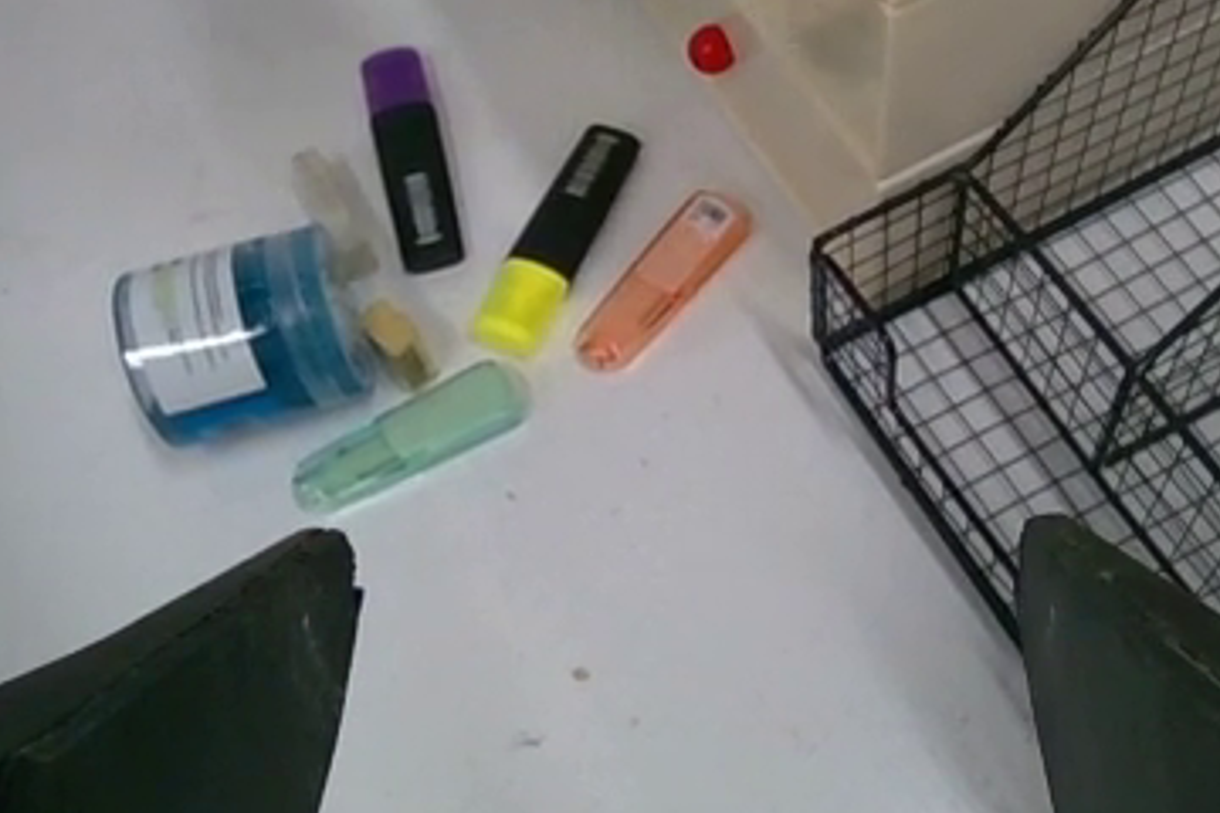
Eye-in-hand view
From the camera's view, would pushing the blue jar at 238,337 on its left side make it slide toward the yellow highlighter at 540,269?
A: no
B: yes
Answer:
B
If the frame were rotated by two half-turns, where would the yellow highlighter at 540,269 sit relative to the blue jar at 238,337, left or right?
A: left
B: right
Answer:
B
